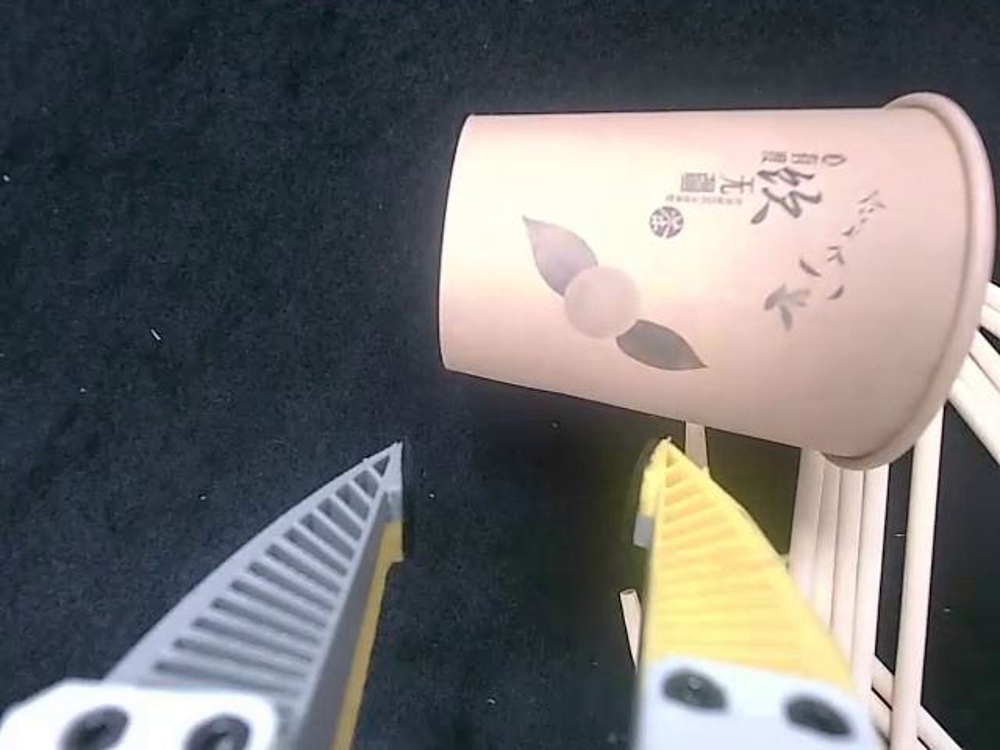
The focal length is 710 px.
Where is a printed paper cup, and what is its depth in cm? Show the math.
Pixel: (703, 296)
Edges: (709, 112), (724, 429)
Size in pixels = sqrt((724 - 709)^2 + (429 - 112)^2) = 317 px
True size: about 5.7 cm
Depth = focal length * true size / size in pixels = 710 * 5.7 / 317 = 12.8 cm
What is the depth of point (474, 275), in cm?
12.4
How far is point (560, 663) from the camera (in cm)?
17.5
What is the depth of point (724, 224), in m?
0.115
